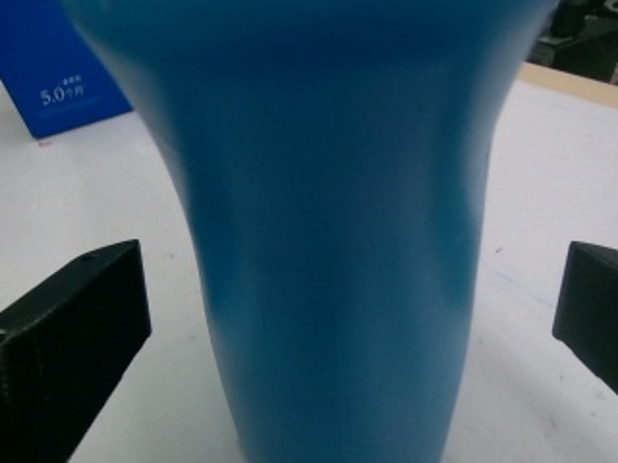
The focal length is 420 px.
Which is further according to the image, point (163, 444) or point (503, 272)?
point (503, 272)

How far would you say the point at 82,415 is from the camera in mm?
71

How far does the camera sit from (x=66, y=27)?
311 millimetres

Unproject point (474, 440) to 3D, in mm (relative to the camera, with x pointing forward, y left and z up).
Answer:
(139, -55, -70)

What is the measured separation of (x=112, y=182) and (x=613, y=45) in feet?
5.69

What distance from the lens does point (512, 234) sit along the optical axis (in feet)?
0.70

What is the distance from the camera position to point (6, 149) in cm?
33.4

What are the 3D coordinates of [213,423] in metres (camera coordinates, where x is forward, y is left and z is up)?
(0.150, 0.034, -0.069)

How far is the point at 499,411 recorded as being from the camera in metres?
0.14

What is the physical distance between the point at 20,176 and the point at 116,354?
0.922 ft

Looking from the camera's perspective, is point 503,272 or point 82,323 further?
point 503,272

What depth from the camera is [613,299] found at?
0.08 meters

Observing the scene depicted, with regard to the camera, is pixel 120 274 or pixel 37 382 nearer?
pixel 37 382

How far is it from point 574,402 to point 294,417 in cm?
11.6

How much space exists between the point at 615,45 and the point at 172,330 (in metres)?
1.80

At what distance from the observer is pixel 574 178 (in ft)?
0.81

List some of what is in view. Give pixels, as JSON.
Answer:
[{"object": "bottle", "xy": [337, 232]}]

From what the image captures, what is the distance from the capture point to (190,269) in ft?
0.69
